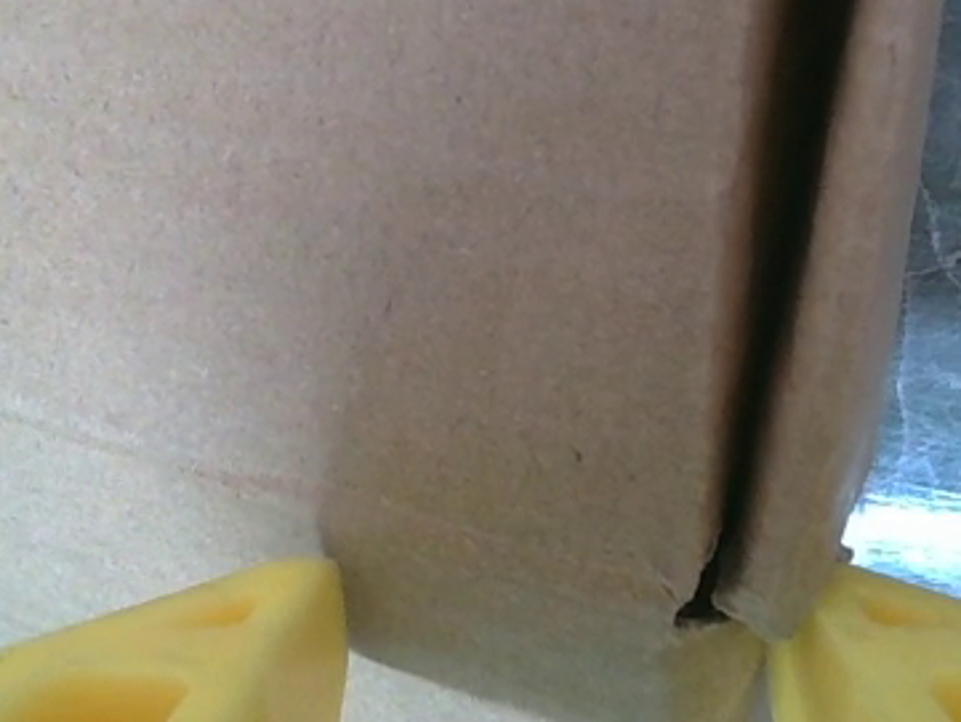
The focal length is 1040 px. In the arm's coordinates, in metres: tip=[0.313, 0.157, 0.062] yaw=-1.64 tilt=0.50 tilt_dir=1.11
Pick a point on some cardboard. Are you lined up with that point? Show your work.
Cardboard: at (235, 14)
Spot straight below the gripper: (555, 604)
Gap right in the picture ≈ -0.030 m
Gap up in the picture ≈ 0.051 m
Picture right, in the arm's axes = (cos(yaw), sin(yaw)) = (cos(-1.64), sin(-1.64)) = (-0.069, -0.998)
Picture up, in the arm's axes = (-sin(yaw), cos(yaw)) = (0.998, -0.069)
Move = gap right · picture right + gap up · picture up = -0.030 · (-0.069, -0.998) + 0.051 · (0.998, -0.069) = (0.053, 0.026) m
Goal = tip + move = (0.313, 0.157) + (0.053, 0.026) = (0.366, 0.183) m
Distance to move = √(0.053² + 0.026²) = 0.059 m
Lined up (within 0.02 m)? 0.059 ≥ 0.02, so no
